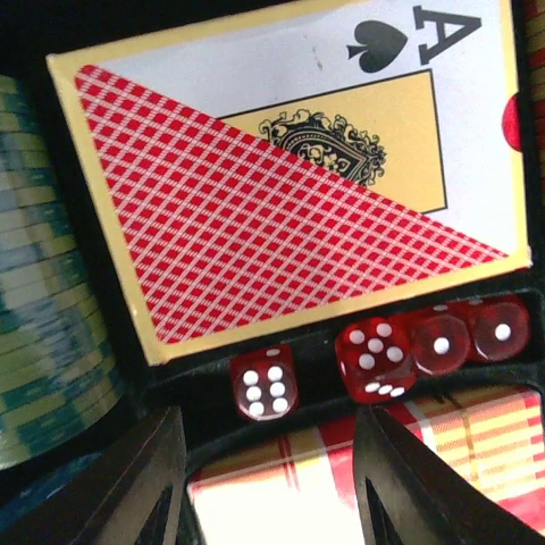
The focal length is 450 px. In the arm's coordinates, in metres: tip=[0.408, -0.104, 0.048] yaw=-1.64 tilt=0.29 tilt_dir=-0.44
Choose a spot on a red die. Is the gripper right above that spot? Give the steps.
Red die: pixel (262, 374)
Going straight down, the gripper lands at: (264, 408)
Offset right in the picture ≈ -0.001 m
Offset up in the picture ≈ 0.008 m
Picture right, in the arm's axes = (cos(yaw), sin(yaw)) = (cos(-1.64), sin(-1.64)) = (-0.069, -0.998)
Picture up, in the arm's axes = (-sin(yaw), cos(yaw)) = (0.998, -0.069)
Move = offset right × picture right + offset up × picture up = -0.001 × (-0.069, -0.998) + 0.008 × (0.998, -0.069) = (0.008, 0.000) m
Goal = tip + move = (0.408, -0.104) + (0.008, 0.000) = (0.416, -0.104) m
Distance to move = √(0.008² + 0.000²) = 0.008 m
Lined up (within 0.02 m)? 0.008 < 0.02, so yes
